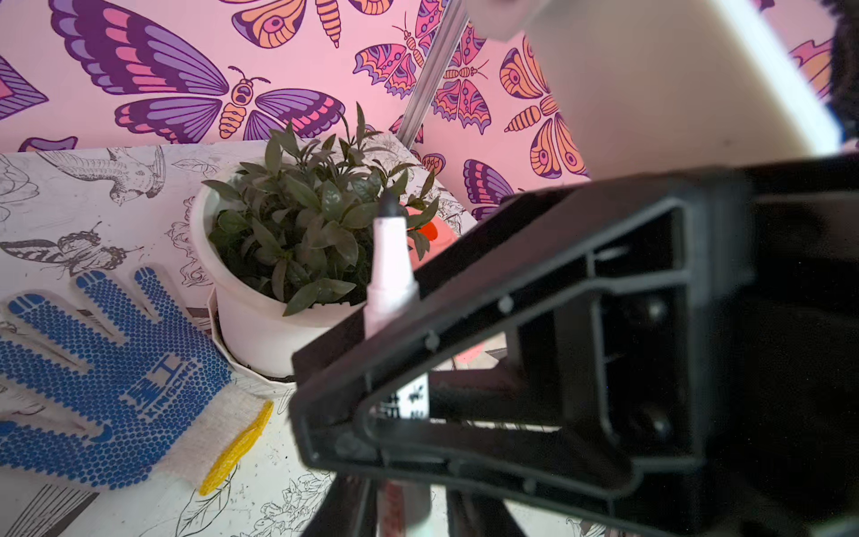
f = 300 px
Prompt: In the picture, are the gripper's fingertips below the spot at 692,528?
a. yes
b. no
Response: b

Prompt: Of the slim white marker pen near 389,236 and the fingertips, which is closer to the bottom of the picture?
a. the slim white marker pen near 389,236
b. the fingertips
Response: b

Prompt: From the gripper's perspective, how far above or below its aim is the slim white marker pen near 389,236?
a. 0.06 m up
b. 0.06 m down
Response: a

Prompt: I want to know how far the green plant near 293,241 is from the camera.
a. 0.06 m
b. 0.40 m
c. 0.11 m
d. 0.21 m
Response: d

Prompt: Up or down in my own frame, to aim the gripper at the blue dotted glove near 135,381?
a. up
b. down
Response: b

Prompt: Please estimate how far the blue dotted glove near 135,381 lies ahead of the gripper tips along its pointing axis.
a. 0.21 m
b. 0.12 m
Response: b

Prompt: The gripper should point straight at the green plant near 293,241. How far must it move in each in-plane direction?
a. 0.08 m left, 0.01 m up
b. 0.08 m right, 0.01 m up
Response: a

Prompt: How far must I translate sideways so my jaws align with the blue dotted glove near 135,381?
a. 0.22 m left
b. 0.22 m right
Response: a

